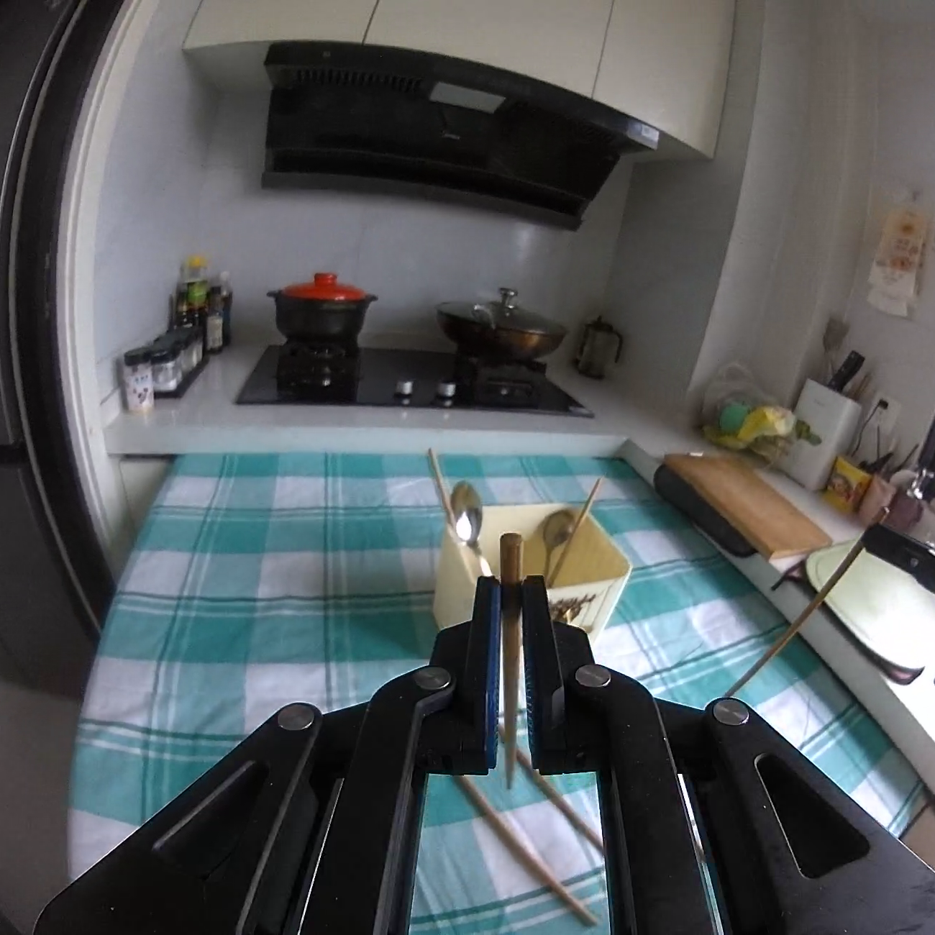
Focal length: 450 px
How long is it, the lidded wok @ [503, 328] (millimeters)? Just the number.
293
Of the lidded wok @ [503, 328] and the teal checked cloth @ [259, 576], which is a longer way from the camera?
lidded wok
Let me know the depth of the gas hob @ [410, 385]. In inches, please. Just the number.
33.5
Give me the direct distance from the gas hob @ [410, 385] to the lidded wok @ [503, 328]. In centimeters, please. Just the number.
22.8
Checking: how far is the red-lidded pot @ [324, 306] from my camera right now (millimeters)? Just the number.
795
